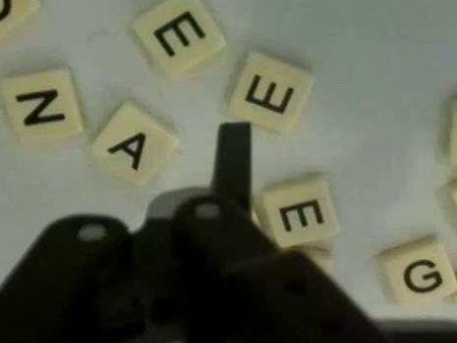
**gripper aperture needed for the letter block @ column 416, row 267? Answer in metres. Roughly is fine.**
0.02 metres

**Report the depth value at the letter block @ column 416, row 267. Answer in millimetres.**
212 millimetres

